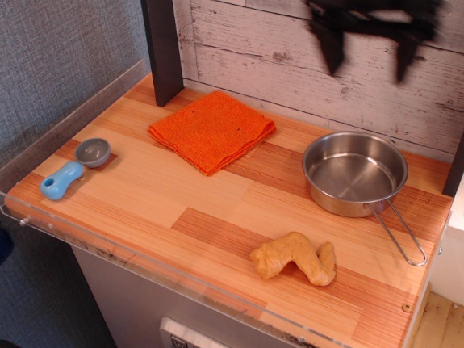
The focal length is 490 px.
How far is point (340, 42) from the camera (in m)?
0.400
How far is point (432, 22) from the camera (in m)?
0.339
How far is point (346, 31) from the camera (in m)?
0.376
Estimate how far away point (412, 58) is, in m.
0.356
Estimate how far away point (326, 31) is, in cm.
37.3
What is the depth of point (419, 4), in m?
0.333
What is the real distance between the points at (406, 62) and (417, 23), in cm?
3.0
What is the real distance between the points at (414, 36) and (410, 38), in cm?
0.3
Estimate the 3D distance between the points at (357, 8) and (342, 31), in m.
0.032
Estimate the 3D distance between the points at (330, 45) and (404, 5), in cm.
6.6
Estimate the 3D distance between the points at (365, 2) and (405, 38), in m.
0.037
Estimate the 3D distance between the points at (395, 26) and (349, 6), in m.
0.037
